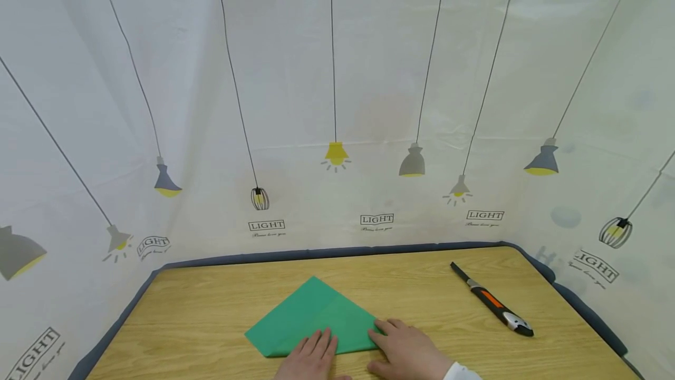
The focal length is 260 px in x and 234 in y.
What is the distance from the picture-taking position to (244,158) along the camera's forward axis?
59.1cm

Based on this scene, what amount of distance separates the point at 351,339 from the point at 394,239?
30.8cm

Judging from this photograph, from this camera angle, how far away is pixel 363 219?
0.709m

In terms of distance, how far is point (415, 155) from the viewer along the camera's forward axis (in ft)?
2.052

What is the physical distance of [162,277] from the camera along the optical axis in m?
0.702

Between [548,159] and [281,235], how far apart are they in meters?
0.676

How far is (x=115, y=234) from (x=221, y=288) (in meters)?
0.267

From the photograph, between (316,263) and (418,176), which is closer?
(418,176)

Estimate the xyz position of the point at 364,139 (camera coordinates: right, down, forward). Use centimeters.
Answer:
(6.2, -12.6, 59.3)

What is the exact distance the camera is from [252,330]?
558mm

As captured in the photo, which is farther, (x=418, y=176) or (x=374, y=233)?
(x=374, y=233)

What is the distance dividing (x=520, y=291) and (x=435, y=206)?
28.5 cm

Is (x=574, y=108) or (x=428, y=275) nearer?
(x=574, y=108)

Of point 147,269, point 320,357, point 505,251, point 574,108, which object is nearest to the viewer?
point 320,357

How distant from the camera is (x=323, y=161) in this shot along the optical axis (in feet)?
2.004

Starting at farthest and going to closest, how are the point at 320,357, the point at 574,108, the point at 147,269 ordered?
the point at 147,269 → the point at 574,108 → the point at 320,357

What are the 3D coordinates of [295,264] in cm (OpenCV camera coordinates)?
(-11.2, 22.3, 71.5)

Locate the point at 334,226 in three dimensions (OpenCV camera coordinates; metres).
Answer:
(-0.005, 0.108, 0.717)

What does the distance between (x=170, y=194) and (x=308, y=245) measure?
369 mm

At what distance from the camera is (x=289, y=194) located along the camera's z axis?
654 millimetres

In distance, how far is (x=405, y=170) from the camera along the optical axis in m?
0.643

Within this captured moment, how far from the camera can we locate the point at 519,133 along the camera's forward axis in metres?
0.581

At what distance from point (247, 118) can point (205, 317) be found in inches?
19.36
